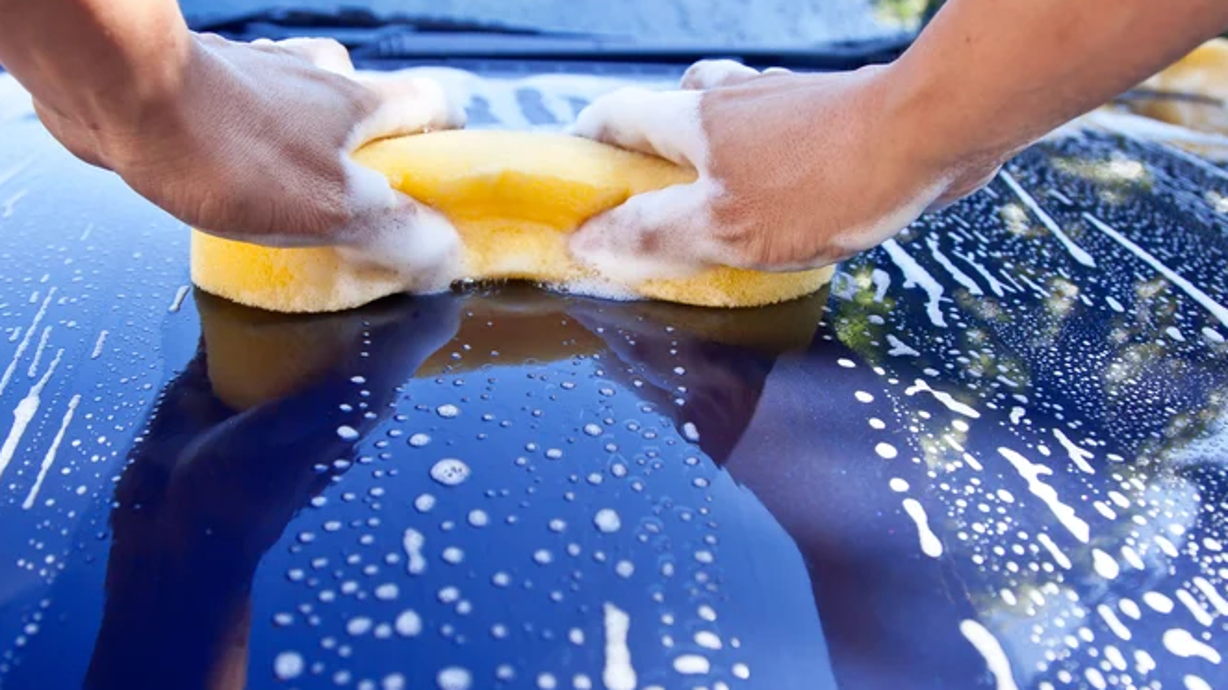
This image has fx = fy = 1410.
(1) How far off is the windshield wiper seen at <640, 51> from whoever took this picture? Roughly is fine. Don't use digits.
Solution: One hundred twenty-two centimetres.
